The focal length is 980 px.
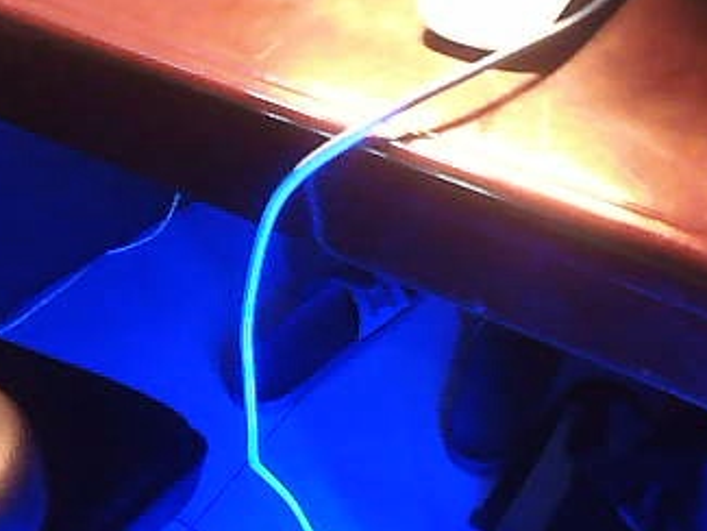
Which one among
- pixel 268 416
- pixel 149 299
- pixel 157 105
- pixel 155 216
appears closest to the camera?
pixel 157 105

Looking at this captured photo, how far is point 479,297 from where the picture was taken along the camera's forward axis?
342mm

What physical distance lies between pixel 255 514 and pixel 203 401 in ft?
0.560

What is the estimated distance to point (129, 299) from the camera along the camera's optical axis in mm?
1367

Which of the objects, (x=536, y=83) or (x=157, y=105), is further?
(x=157, y=105)

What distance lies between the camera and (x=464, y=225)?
32.5 cm

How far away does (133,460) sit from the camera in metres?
0.555

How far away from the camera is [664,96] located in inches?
13.12

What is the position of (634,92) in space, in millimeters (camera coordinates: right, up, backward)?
(99, 61, -337)

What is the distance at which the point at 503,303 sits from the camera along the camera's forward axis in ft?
1.102

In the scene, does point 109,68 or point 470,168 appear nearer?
point 470,168

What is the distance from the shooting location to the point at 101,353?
51.34 inches

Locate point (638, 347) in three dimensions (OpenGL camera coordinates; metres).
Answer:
(0.091, -0.027, -0.310)

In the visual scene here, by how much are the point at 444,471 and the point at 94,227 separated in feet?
1.943

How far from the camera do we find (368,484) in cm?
113.1

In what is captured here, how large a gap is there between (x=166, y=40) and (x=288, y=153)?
0.071 metres

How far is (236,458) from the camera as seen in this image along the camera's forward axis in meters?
1.177

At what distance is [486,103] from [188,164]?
4.69 inches

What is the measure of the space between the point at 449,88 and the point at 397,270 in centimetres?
6.9

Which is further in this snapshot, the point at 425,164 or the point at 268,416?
the point at 268,416

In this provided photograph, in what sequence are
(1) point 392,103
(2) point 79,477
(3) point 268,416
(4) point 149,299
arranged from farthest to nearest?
(4) point 149,299 > (3) point 268,416 > (2) point 79,477 > (1) point 392,103

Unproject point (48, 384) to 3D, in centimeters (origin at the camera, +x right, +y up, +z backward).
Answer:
(-16.9, -6.6, -59.7)

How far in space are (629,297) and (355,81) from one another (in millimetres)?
126
